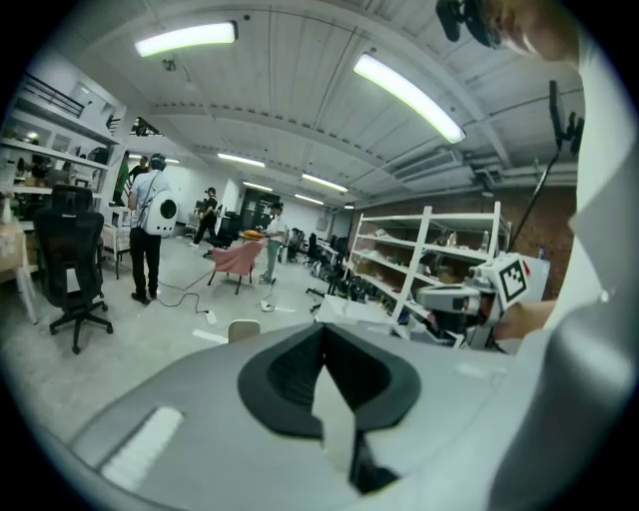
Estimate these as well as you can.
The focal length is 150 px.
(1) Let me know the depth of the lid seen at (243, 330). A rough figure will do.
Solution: 76 cm
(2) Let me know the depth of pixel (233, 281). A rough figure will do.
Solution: 248 cm
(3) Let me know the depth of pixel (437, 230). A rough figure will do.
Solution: 241 cm
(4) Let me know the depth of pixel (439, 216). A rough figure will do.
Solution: 175 cm
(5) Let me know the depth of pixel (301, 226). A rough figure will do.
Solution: 580 cm
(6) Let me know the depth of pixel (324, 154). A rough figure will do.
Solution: 312 cm
